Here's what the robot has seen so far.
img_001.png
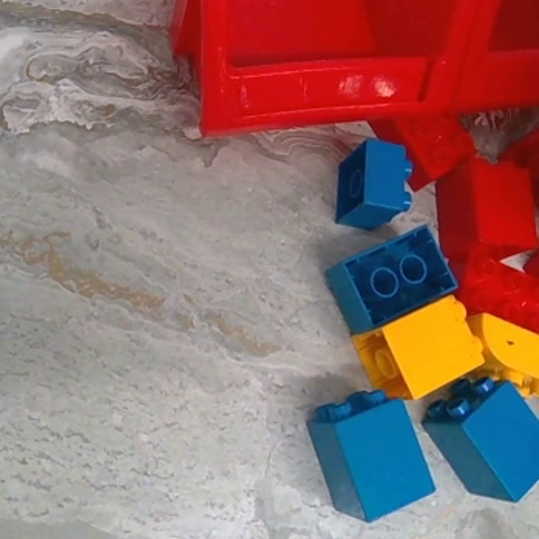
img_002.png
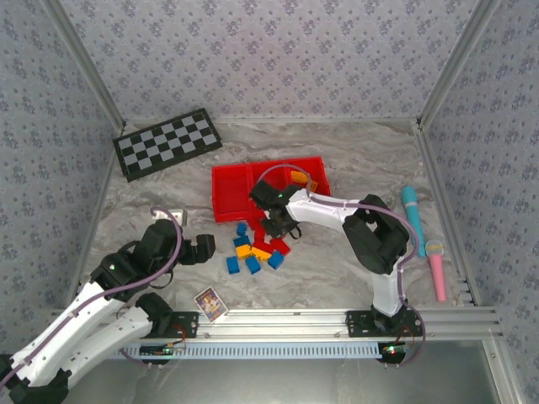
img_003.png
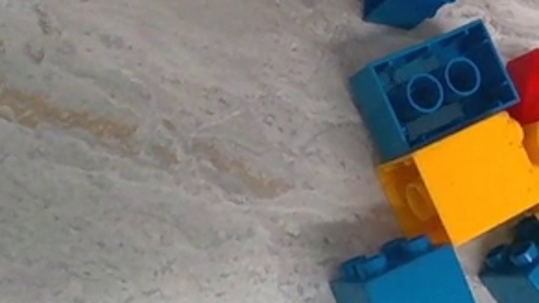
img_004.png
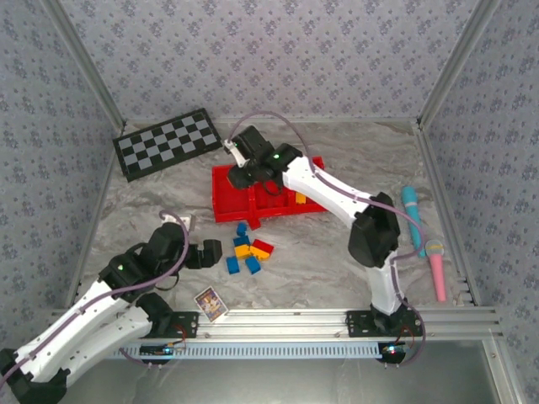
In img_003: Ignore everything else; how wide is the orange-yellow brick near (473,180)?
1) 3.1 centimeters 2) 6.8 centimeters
1
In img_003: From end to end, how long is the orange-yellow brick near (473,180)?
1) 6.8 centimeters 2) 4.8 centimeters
2
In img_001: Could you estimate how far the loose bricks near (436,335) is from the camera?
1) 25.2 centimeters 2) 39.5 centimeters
1
